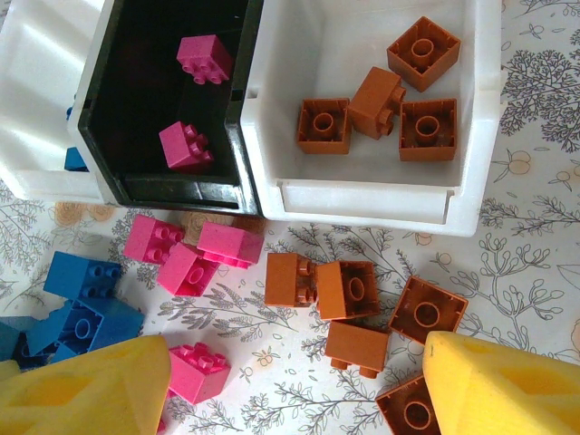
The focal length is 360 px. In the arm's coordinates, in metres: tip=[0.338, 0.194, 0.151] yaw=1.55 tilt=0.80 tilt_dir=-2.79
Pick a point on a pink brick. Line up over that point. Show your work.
Pink brick: pixel (204, 58)
Where the gripper would land: (363, 337)
Error right in the image ~ -0.105 m
Error up in the image ~ 0.203 m
Image right, in the arm's axes = (cos(yaw), sin(yaw)) = (cos(1.55), sin(1.55)) = (0.021, 1.000)
Image up, in the arm's axes = (-sin(yaw), cos(yaw)) = (-1.000, 0.021)
Move = error right * image right + error up * image up = -0.105 * (0.021, 1.000) + 0.203 * (-1.000, 0.021) = (-0.205, -0.101) m
New position = tip + move = (0.338, 0.194) + (-0.205, -0.101) = (0.133, 0.093) m
Length of the move = sqrt((-0.205)**2 + (-0.101)**2) = 0.229 m
Lined up to begin with (within 0.02 m)? 0.229 >= 0.02, so no
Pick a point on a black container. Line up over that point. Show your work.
Black container: pixel (141, 92)
Where the gripper would land: (363, 337)
Error right in the image ~ -0.150 m
Error up in the image ~ 0.176 m
Image right, in the arm's axes = (cos(yaw), sin(yaw)) = (cos(1.55), sin(1.55)) = (0.021, 1.000)
Image up, in the arm's axes = (-sin(yaw), cos(yaw)) = (-1.000, 0.021)
Move = error right * image right + error up * image up = -0.150 * (0.021, 1.000) + 0.176 * (-1.000, 0.021) = (-0.179, -0.146) m
New position = tip + move = (0.338, 0.194) + (-0.179, -0.146) = (0.159, 0.048) m
Length of the move = sqrt((-0.179)**2 + (-0.146)**2) = 0.231 m
Lined up to begin with (within 0.02 m)? 0.231 >= 0.02, so no
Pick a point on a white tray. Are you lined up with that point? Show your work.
White tray: pixel (319, 47)
Where the gripper would land: (363, 337)
Error right in the image ~ -0.021 m
Error up in the image ~ 0.210 m
Image right, in the arm's axes = (cos(yaw), sin(yaw)) = (cos(1.55), sin(1.55)) = (0.021, 1.000)
Image up, in the arm's axes = (-sin(yaw), cos(yaw)) = (-1.000, 0.021)
Move = error right * image right + error up * image up = -0.021 * (0.021, 1.000) + 0.210 * (-1.000, 0.021) = (-0.210, -0.017) m
New position = tip + move = (0.338, 0.194) + (-0.210, -0.017) = (0.128, 0.177) m
Length of the move = sqrt((-0.210)**2 + (-0.017)**2) = 0.211 m
Lined up (within 0.02 m)? 0.211 >= 0.02, so no
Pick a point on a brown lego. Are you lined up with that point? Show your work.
Brown lego: pixel (426, 52)
Where the gripper would land: (363, 337)
Error right in the image ~ 0.051 m
Error up in the image ~ 0.175 m
Image right, in the arm's axes = (cos(yaw), sin(yaw)) = (cos(1.55), sin(1.55)) = (0.021, 1.000)
Image up, in the arm's axes = (-sin(yaw), cos(yaw)) = (-1.000, 0.021)
Move = error right * image right + error up * image up = 0.051 * (0.021, 1.000) + 0.175 * (-1.000, 0.021) = (-0.174, 0.055) m
New position = tip + move = (0.338, 0.194) + (-0.174, 0.055) = (0.164, 0.249) m
Length of the move = sqrt((-0.174)**2 + 0.055**2) = 0.182 m
Lined up (within 0.02 m)? 0.182 >= 0.02, so no
